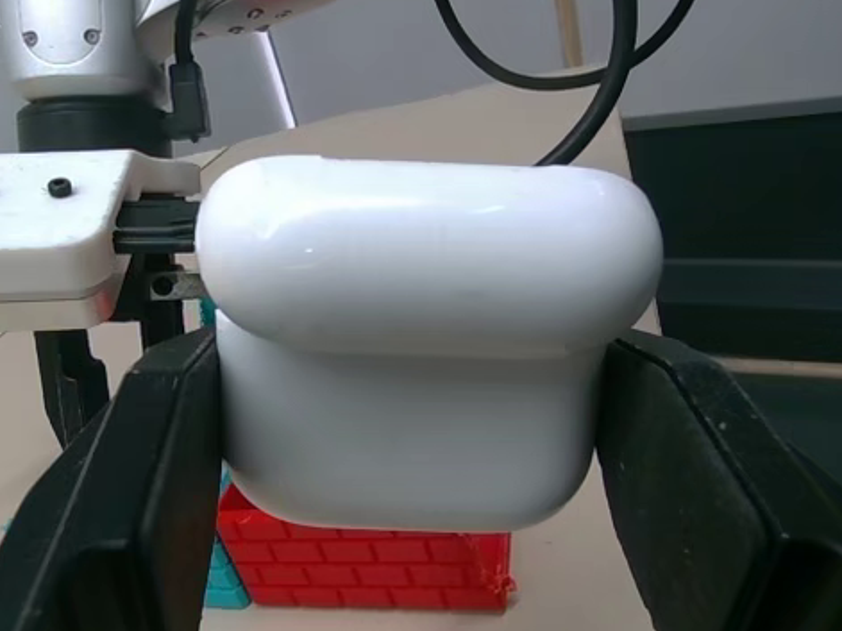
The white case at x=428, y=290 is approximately 1.8 inches in width.
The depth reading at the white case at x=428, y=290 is 2.8 inches.
